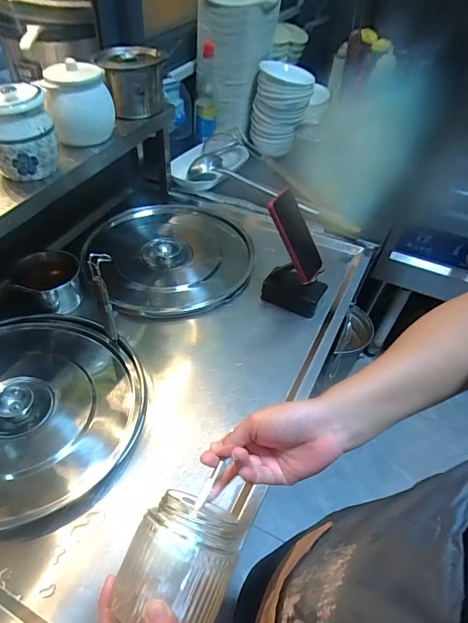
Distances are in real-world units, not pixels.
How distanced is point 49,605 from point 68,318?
48.3cm

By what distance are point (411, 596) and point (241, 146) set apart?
110.8cm

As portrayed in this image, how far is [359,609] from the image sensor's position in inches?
8.35

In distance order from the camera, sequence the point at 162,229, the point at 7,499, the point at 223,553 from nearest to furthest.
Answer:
the point at 223,553, the point at 7,499, the point at 162,229

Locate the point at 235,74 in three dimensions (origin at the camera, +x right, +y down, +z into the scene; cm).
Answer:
(-1.5, -57.9, 113.8)

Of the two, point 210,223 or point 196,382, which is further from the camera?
point 210,223

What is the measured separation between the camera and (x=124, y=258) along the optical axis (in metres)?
0.826

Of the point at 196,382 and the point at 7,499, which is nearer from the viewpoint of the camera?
the point at 7,499

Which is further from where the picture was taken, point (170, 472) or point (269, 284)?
point (269, 284)

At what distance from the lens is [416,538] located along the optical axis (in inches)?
7.77

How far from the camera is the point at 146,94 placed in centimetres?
85.0

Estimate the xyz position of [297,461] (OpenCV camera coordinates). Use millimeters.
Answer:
(52, 128, 297)

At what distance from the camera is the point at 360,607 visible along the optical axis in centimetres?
21.1

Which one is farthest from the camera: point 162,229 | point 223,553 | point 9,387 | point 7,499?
point 162,229

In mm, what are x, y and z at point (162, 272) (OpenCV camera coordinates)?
(-165, -72, 841)

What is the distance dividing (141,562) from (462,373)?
1.022 ft

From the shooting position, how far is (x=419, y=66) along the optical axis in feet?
4.514

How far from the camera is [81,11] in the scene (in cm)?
92.1

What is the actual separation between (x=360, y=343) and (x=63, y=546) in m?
1.181

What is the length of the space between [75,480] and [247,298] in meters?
0.491

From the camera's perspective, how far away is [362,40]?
3.950 feet

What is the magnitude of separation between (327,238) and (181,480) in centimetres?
69.6

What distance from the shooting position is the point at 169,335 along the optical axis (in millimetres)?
714
